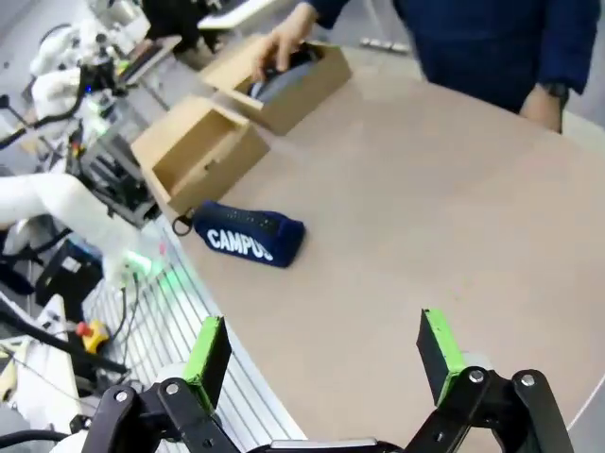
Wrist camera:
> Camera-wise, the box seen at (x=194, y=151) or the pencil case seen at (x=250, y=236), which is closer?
the pencil case
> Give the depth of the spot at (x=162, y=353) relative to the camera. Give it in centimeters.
75.4 centimeters
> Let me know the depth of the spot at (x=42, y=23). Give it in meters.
3.108 meters
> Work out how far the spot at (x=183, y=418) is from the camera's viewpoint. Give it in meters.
0.086 meters
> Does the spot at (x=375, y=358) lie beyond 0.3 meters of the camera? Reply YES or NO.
YES
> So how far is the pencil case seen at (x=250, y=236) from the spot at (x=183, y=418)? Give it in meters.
0.463 meters
